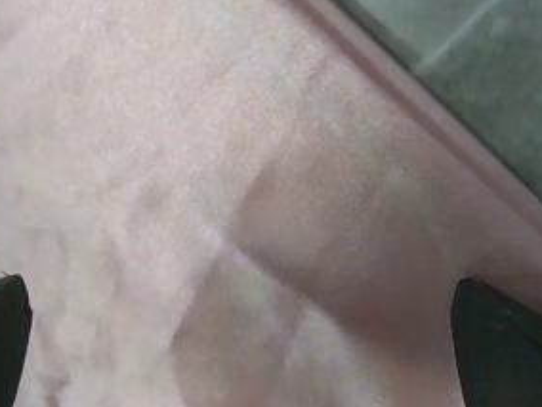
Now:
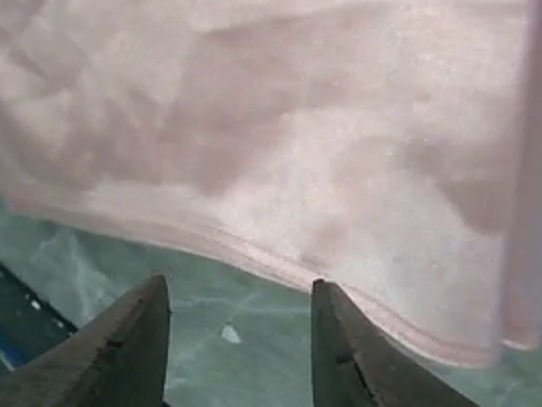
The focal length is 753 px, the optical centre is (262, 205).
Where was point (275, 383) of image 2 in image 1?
out of view
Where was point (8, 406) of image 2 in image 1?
on the gripper
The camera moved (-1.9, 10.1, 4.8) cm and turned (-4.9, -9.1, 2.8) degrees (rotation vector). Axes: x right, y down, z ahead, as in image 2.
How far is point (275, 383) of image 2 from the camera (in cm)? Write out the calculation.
Match in image 1: out of view, so can't triangulate
Depth by eye ~ 28.1 cm
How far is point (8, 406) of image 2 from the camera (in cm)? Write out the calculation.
Match in image 1: it moves with the camera, so can't triangulate
Depth by eye ~ 8.5 cm
